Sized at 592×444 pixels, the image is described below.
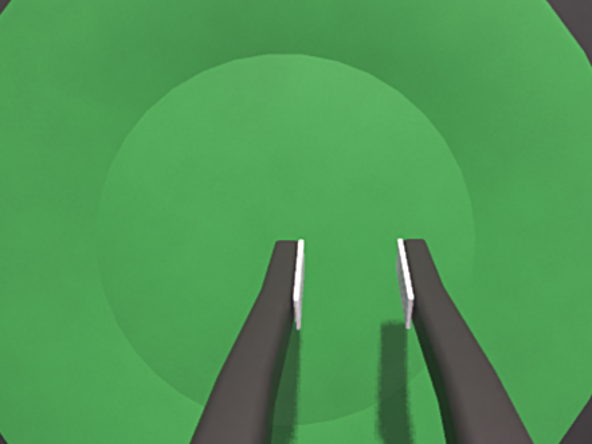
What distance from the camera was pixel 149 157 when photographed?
0.187m

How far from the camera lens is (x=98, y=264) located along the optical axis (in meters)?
0.195

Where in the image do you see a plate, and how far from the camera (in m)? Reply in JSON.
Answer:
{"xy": [251, 136], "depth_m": 0.183}

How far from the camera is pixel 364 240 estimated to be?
186 mm

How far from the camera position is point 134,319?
0.648 ft

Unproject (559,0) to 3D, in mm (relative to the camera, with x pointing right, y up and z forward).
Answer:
(94, 79, 171)

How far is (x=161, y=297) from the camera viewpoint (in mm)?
195

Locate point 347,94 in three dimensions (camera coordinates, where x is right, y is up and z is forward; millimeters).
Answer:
(18, 45, 178)

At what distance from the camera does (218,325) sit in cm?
19.6

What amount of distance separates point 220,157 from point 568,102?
0.122m

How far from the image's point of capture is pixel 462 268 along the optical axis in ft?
0.608

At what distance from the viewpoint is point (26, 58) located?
174 millimetres
